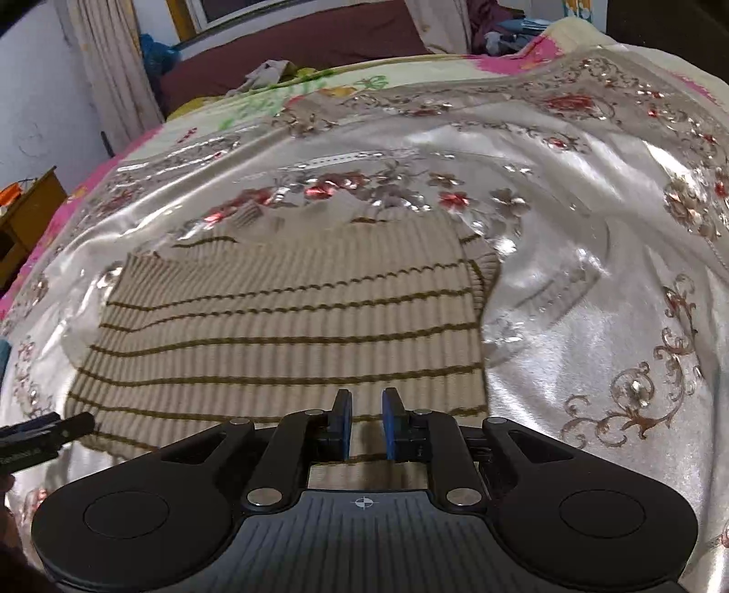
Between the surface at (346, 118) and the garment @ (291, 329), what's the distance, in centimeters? 50.6 cm
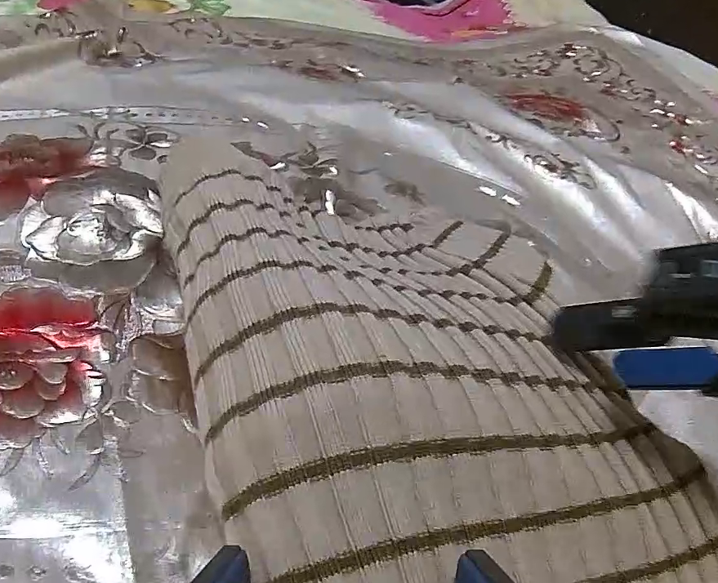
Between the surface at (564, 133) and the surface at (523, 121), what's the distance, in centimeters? 5.1 cm
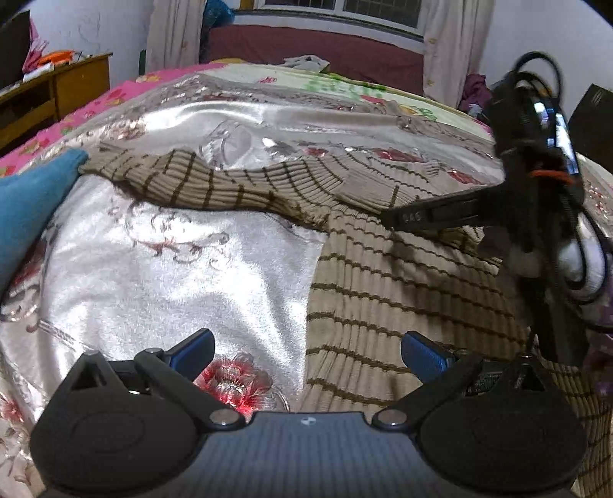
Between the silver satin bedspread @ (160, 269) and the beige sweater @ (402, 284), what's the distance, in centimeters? 19.2 cm
